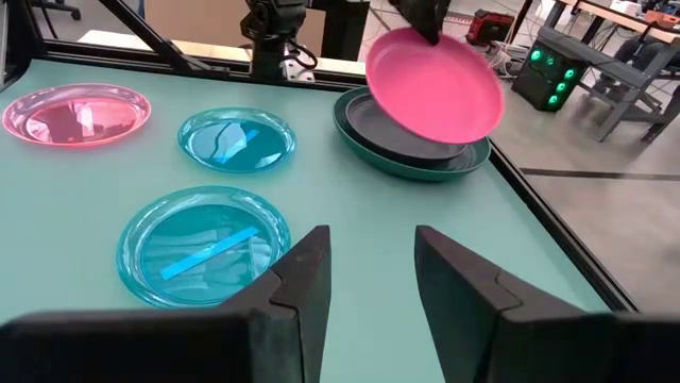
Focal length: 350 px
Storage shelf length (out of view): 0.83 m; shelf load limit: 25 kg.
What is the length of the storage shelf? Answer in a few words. 0.83 m
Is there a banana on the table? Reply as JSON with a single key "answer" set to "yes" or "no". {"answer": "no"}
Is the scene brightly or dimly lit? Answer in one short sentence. The scene is brightly lit.
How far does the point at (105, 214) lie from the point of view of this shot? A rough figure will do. 0.3m.
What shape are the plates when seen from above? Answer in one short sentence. The plates are round.
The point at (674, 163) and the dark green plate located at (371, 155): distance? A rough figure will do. 3.8m.
